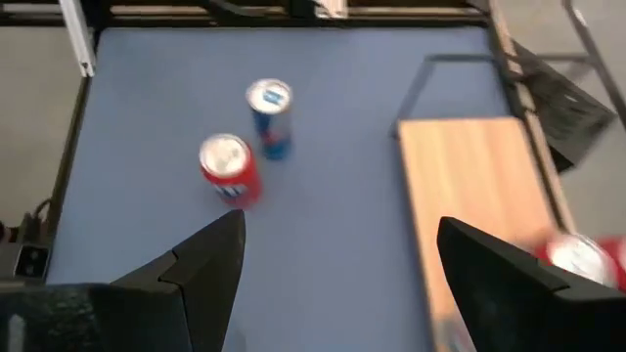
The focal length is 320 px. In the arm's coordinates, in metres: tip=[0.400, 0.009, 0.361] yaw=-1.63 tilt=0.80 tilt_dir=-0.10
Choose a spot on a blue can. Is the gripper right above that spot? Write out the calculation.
Blue can: at (268, 94)
Going straight down, the gripper lands at: (312, 304)
Gap right in the image ≈ -0.062 m
Gap up in the image ≈ 0.243 m
Image right, in the arm's axes = (cos(yaw), sin(yaw)) = (cos(-1.63), sin(-1.63)) = (-0.059, -0.998)
Image up, in the arm's axes = (-sin(yaw), cos(yaw)) = (0.998, -0.059)
Move = gap right × image right + gap up × image up = -0.062 × (-0.059, -0.998) + 0.243 × (0.998, -0.059) = (0.246, 0.048) m
New position = tip + move = (0.400, 0.009) + (0.246, 0.048) = (0.646, 0.057) m
Length of the move = √(0.246² + 0.048²) = 0.251 m
Lined up (within 0.02 m)? 0.251 ≥ 0.02, so no
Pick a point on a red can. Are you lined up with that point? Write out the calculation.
Red can: at (227, 157)
Going straight down, the gripper lands at: (312, 304)
Gap right in the image ≈ -0.107 m
Gap up in the image ≈ 0.157 m
Image right, in the arm's axes = (cos(yaw), sin(yaw)) = (cos(-1.63), sin(-1.63)) = (-0.059, -0.998)
Image up, in the arm's axes = (-sin(yaw), cos(yaw)) = (0.998, -0.059)
Move = gap right × image right + gap up × image up = -0.107 × (-0.059, -0.998) + 0.157 × (0.998, -0.059) = (0.163, 0.098) m
New position = tip + move = (0.400, 0.009) + (0.163, 0.098) = (0.563, 0.107) m
Length of the move = √(0.163² + 0.098²) = 0.190 m
Lined up (within 0.02 m)? 0.190 ≥ 0.02, so no
